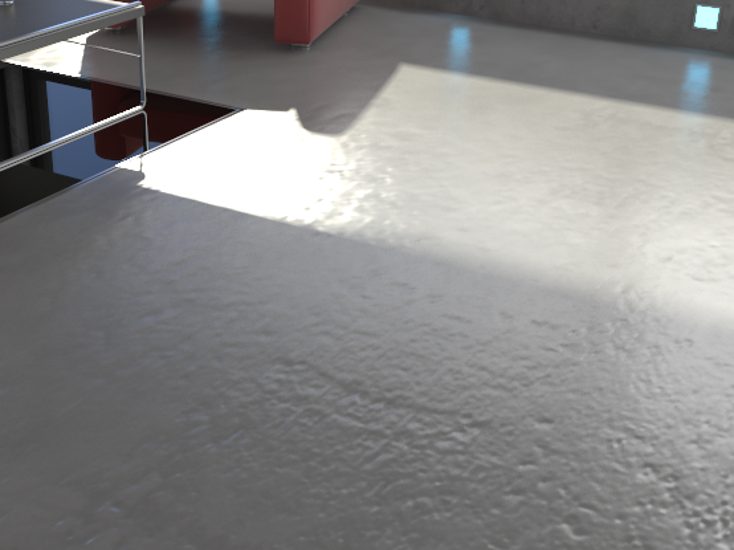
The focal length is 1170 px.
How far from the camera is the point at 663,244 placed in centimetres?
365

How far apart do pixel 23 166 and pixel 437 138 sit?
1.54m

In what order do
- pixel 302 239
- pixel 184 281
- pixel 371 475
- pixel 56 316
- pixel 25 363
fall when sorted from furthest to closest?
pixel 302 239, pixel 184 281, pixel 56 316, pixel 25 363, pixel 371 475

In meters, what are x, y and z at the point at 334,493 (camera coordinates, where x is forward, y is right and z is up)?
(2.45, -0.07, -0.45)

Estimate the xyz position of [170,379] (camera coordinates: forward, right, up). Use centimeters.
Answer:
(283, -48, -25)

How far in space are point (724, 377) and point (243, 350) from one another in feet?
3.89

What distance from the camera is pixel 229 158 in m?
4.21

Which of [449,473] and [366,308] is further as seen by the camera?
[366,308]

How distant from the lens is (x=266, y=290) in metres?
3.27

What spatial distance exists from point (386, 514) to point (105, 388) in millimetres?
794

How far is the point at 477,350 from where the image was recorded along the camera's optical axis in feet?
9.89

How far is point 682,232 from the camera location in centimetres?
374

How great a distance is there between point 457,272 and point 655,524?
3.86 ft

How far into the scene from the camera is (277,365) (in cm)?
291

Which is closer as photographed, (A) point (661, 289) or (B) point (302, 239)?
(A) point (661, 289)

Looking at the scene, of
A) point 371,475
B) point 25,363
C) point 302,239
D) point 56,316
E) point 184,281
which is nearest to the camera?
point 371,475

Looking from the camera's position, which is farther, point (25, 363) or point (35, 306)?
point (35, 306)

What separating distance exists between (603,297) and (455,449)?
896 mm

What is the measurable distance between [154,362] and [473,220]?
1.29 metres

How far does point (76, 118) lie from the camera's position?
457 cm

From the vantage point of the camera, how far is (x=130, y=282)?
3288 mm

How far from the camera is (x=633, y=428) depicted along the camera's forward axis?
2720mm

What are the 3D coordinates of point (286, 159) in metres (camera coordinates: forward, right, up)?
(4.22, -0.29, 0.42)
